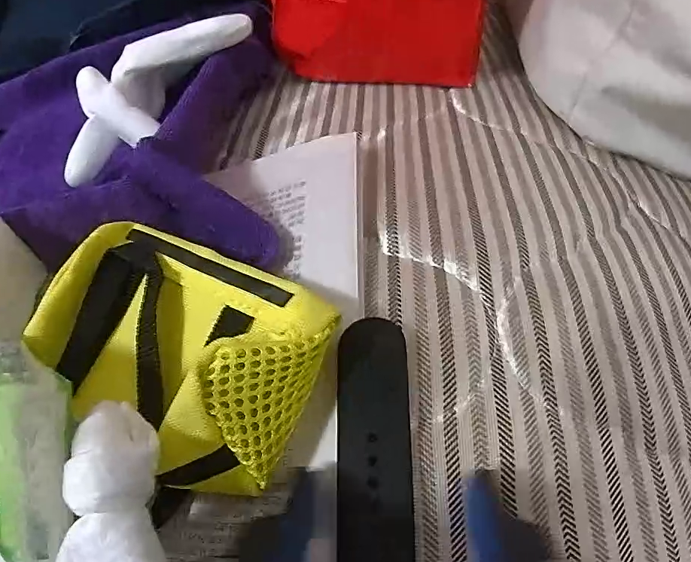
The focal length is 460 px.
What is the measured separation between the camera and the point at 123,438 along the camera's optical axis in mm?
96

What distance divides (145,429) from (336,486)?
5.3cm

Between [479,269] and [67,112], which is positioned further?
[67,112]

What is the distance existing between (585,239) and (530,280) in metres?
0.036

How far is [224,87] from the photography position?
0.223 meters

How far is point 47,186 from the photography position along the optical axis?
23.4 cm

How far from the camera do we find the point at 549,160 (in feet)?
0.649

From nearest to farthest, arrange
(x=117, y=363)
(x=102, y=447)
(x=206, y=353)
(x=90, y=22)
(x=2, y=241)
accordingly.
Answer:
(x=102, y=447) < (x=206, y=353) < (x=117, y=363) < (x=2, y=241) < (x=90, y=22)

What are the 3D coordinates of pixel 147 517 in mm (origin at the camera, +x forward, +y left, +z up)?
(93, 49, -54)

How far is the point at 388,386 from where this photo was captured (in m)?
0.130

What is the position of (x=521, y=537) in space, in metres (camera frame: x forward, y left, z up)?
(0.080, -0.036, -0.052)

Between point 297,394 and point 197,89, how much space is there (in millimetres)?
159

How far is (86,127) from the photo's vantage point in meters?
0.196

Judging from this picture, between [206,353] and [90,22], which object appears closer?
[206,353]

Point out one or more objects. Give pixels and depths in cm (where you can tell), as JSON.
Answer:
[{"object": "yellow mesh pouch", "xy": [187, 348]}, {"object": "striped bedcover", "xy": [646, 380], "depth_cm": 12.6}]

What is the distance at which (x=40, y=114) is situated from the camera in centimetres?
31.0

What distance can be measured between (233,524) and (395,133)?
182 millimetres

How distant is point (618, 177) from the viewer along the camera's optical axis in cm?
19.0
